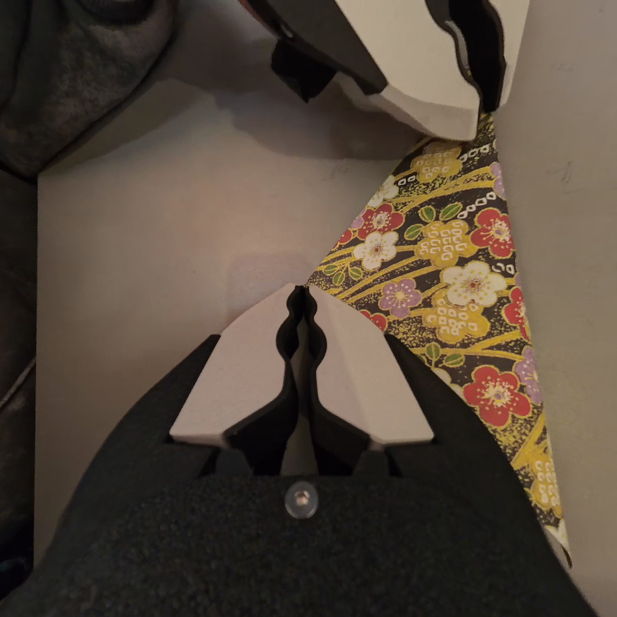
<question>Between the point at column 489, row 41 and the point at column 13, row 457, which is further from where the shot was taken?</question>
<answer>The point at column 13, row 457.</answer>
<question>Give the depth of the point at column 170, row 525 relative to the camera.</question>
<answer>45mm.</answer>
<question>Which is closer to the camera if you compare the point at column 584, row 189 and the point at column 42, row 537?</question>
<answer>The point at column 584, row 189.</answer>
<question>Tell me how far into the scene the point at column 29, row 514 sits, measured from the camera.</question>
<answer>200mm.</answer>
<question>what is distance of the point at column 178, row 210 to the camera</question>
<answer>173mm.</answer>
<question>distance the point at column 489, row 41 and the point at column 42, row 537</question>
<answer>347mm.</answer>
<question>Not the pixel distance, the real one: how far is the point at column 13, row 457 from the point at column 584, row 189?</question>
<answer>365mm.</answer>
